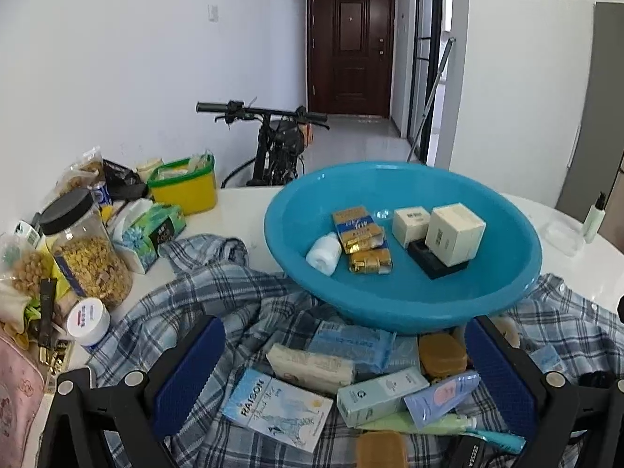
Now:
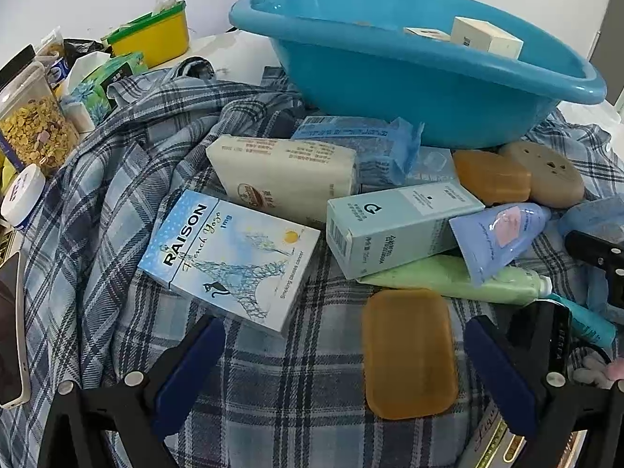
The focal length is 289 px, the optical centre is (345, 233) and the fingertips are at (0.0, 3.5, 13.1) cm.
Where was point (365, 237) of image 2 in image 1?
[357, 411]
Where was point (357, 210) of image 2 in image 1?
[353, 395]
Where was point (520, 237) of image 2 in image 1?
[456, 395]
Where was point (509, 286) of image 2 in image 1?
[444, 426]
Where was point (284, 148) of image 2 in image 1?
[313, 361]
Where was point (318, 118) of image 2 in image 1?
[330, 325]
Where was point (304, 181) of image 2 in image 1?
[324, 378]
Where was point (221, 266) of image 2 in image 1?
[277, 418]
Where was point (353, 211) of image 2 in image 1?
[351, 396]
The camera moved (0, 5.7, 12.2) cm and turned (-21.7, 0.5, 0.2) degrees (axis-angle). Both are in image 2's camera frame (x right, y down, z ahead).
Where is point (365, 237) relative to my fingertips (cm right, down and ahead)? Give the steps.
Match in image 1: (357, 411)
Lens distortion: too large to triangulate
Estimated depth ≈ 11.7 cm
Right of the camera = (x - centre x) * depth / focal length = (365 - 345) * 11.7 / 289 = 0.8 cm
Down from the camera = (y - centre y) * depth / focal length = (237 - 233) * 11.7 / 289 = 0.2 cm
Offset = (right, down, depth) - fingertips = (0.8, 0.2, 11.7) - (0.0, 3.5, 13.1) = (0.8, -3.3, -1.4) cm
Would the fingertips close on that exact spot? no
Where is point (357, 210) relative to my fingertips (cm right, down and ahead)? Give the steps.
Match in image 1: (353, 395)
Lens distortion: too large to triangulate
Estimated depth ≈ 12.5 cm
Right of the camera = (x - centre x) * depth / focal length = (357 - 345) * 12.5 / 289 = 0.5 cm
Down from the camera = (y - centre y) * depth / focal length = (210 - 233) * 12.5 / 289 = -1.0 cm
Offset = (right, down, depth) - fingertips = (0.5, -1.0, 12.5) - (0.0, 3.5, 13.1) = (0.5, -4.5, -0.6) cm
Would the fingertips close on that exact spot? no
